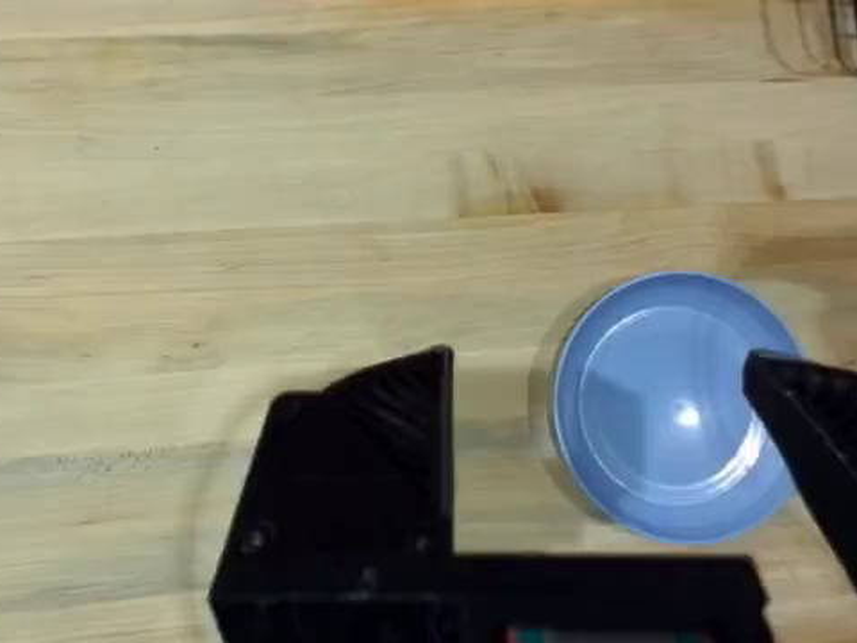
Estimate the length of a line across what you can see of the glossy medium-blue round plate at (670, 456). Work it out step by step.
Actual span ≈ 17.5 cm
Edge pixels: (670, 540), (677, 274)
Span in pixels = √((677 − 670)² + (540 − 274)²) = 266 px
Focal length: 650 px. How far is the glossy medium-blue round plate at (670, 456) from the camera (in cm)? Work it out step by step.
Distance = focal length × actual span ÷ span in pixels = 650 × 17.5 ÷ 266 = 42.8 cm
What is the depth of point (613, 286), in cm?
45.2
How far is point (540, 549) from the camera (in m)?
0.429
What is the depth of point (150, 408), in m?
0.417
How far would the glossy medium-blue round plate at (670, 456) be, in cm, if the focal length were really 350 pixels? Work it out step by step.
Distance = focal length × actual span ÷ span in pixels = 350 × 17.5 ÷ 266 = 23.0 cm
